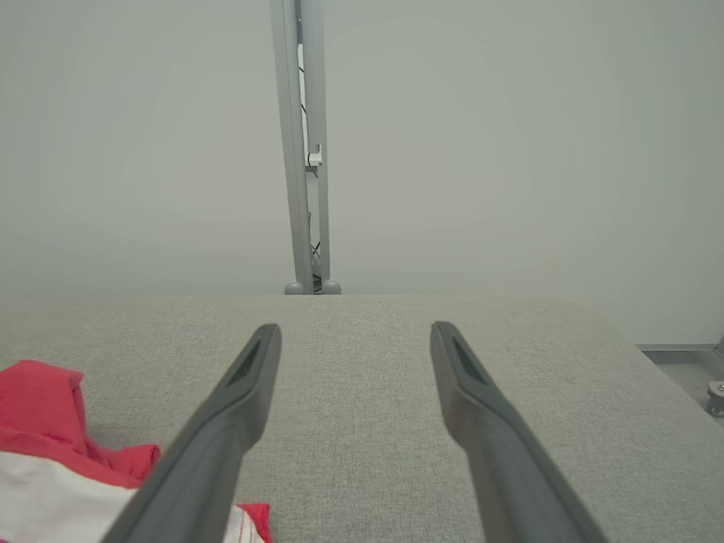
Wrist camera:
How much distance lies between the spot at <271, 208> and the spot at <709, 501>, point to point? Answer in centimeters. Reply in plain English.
The distance from the spot at <271, 208> to the spot at <709, 501> is 66.6 centimeters.
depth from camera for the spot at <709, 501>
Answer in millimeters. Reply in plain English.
In this image, the depth of the spot at <709, 501> is roughly 221 millimeters.
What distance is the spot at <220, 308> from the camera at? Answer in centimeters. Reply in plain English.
The spot at <220, 308> is at a depth of 42.2 centimeters.
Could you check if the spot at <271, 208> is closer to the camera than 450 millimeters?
no
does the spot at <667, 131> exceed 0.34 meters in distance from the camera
yes
